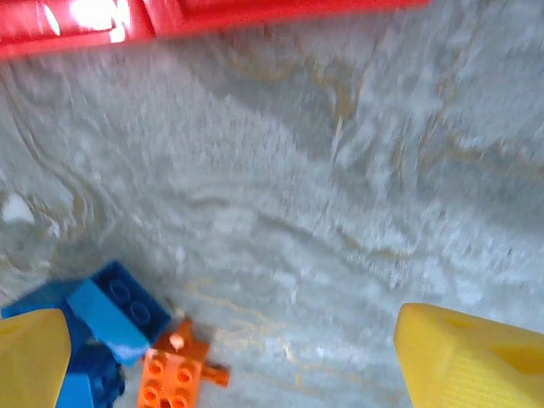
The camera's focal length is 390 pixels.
Prompt: If the camera pans right, does the blue brick seen at 122,314 leave the frame earlier or later than whatever is at the centre right now?
A: later
B: earlier
Response: B

Prompt: If you were aiming the camera, would you swing it left or right to put the blue brick seen at 122,314 dead centre?
A: right
B: left
Response: B

